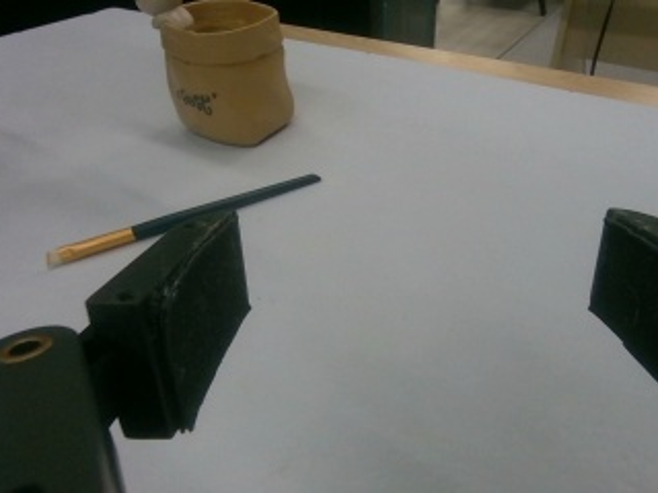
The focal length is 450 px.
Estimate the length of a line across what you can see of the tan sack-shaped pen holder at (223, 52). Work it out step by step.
Physical span ≈ 7.5 cm
Edge pixels: (170, 83), (281, 63)
Span in the image = √((281 - 170)² + (83 - 63)²) = 113 px
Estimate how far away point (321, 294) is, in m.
0.209
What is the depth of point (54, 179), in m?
0.286
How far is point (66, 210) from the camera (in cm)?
26.2
